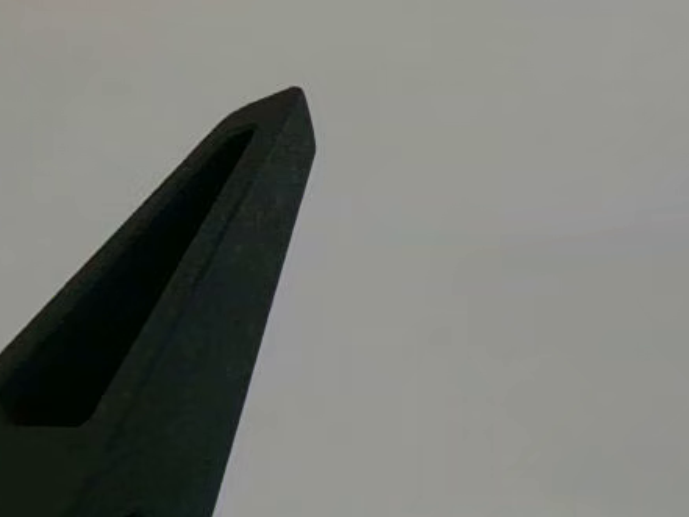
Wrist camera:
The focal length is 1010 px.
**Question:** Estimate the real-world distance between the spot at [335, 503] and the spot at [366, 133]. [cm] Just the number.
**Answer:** 11.6

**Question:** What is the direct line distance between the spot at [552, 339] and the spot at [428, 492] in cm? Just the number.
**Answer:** 4.4

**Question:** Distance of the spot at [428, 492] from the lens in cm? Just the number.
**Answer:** 20.2

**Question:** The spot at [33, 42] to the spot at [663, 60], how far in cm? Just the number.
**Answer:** 20.2

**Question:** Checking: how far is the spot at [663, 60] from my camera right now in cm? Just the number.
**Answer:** 29.2

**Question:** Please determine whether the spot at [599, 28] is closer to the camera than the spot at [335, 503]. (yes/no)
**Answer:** No

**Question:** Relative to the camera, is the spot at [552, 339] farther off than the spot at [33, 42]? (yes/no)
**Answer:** No

